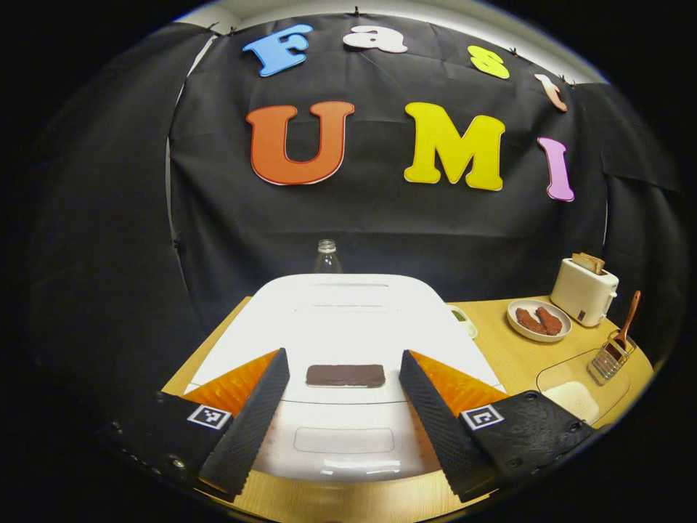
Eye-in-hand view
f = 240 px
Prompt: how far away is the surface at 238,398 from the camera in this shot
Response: 3.3in

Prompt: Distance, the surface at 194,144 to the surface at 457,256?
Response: 34.3in

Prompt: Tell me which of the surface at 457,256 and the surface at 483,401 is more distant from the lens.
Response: The surface at 457,256

